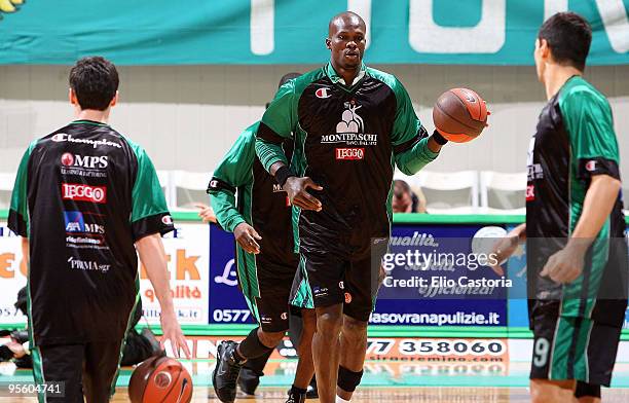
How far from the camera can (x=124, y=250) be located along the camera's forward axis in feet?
29.6

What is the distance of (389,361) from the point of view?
1917 centimetres

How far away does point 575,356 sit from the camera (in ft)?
27.9

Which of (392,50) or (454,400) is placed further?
(392,50)

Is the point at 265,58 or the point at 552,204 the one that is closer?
the point at 552,204

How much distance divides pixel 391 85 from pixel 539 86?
15764 mm

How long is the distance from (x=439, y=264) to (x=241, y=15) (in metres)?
6.99

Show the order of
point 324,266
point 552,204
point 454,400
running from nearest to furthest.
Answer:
point 552,204
point 324,266
point 454,400

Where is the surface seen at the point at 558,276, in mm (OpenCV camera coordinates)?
(1023, 312, 8383)

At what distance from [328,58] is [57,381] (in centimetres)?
1708

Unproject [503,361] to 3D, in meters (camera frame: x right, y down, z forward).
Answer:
(1.82, 1.54, 19.27)

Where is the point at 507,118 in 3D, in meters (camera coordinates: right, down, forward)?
(2.74, -1.18, 28.44)

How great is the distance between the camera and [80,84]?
357 inches

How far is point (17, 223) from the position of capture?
355 inches

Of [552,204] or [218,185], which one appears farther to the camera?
[218,185]

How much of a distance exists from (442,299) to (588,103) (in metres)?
11.0

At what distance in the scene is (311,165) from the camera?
41.3ft

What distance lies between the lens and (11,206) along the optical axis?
9023 millimetres

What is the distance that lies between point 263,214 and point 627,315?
6.57 metres

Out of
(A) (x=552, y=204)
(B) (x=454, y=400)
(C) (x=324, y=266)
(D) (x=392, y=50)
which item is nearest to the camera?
(A) (x=552, y=204)

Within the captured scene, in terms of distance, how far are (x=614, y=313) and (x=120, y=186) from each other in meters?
2.25

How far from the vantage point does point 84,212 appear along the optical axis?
28.9 feet

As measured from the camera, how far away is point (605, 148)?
836cm
